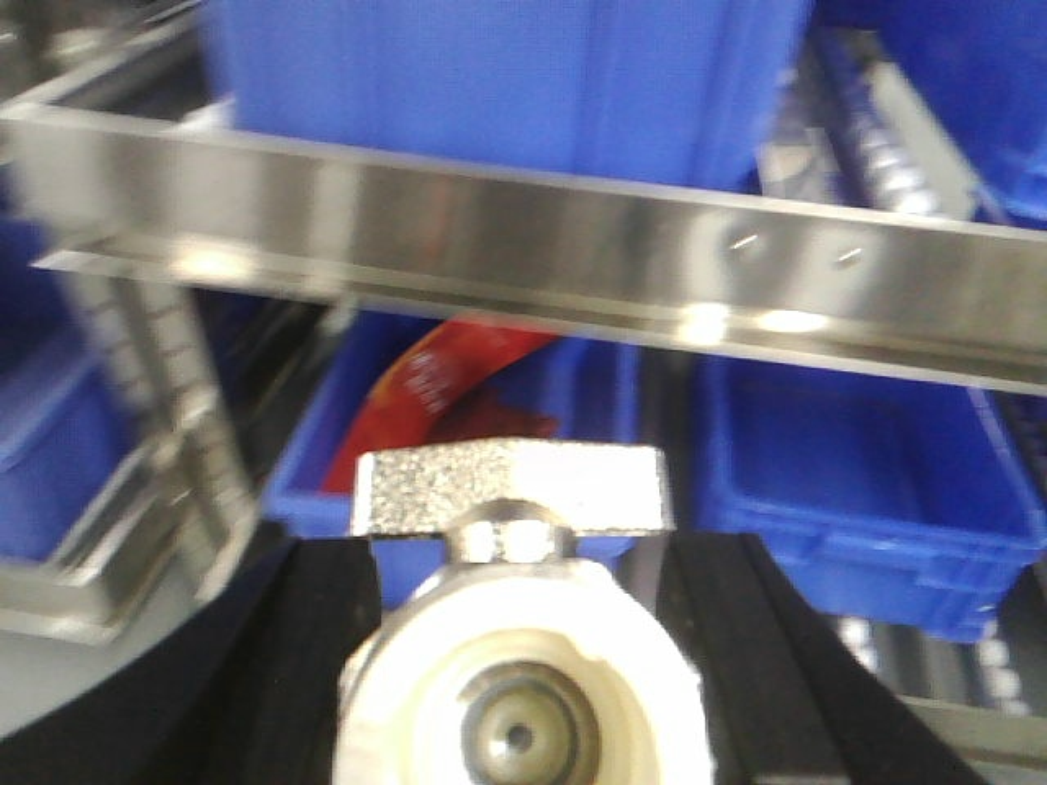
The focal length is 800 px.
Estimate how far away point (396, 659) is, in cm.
9.4
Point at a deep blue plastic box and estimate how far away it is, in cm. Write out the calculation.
Pixel: (609, 89)
Opposite edges: (234, 94), (774, 94)
Span in pixels = 774 − 234 = 540 px
Real span ≈ 29.3 cm
Depth = focal length × real span ÷ span in pixels = 800 × 29.3 ÷ 540 = 43.4 cm
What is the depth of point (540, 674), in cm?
9.8
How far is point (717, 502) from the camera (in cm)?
80.5
